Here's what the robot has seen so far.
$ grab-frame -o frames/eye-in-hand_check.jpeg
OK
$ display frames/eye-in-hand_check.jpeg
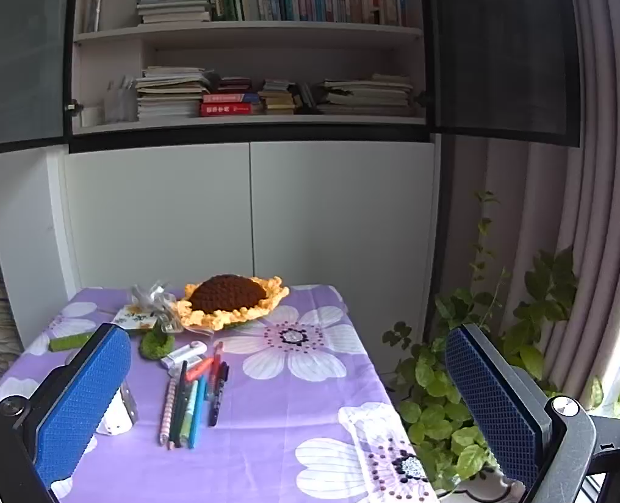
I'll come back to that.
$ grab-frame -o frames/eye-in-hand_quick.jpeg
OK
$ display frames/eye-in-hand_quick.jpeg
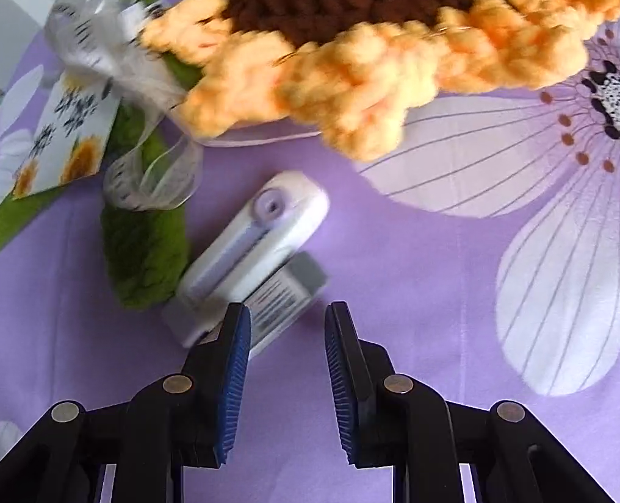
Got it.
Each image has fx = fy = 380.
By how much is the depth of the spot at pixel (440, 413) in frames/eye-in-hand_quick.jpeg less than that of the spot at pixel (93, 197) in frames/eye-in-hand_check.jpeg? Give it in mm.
804
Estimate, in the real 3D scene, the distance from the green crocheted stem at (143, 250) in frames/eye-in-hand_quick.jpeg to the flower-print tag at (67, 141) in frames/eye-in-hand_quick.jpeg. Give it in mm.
85
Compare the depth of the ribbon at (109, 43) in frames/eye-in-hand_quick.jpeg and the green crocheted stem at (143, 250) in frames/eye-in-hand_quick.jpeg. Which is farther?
green crocheted stem
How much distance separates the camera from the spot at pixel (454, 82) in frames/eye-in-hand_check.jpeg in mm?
858
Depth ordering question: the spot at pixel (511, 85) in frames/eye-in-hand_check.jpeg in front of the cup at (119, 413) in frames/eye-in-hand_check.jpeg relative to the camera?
No.
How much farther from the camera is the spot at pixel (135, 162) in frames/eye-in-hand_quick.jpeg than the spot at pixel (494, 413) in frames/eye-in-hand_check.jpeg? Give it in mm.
25
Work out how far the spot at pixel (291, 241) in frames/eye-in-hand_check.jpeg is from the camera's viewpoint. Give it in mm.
1010
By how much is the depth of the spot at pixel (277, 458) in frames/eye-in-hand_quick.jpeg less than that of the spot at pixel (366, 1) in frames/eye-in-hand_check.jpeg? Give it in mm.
842
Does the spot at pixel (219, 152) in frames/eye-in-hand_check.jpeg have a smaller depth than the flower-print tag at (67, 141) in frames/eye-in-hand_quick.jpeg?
No.
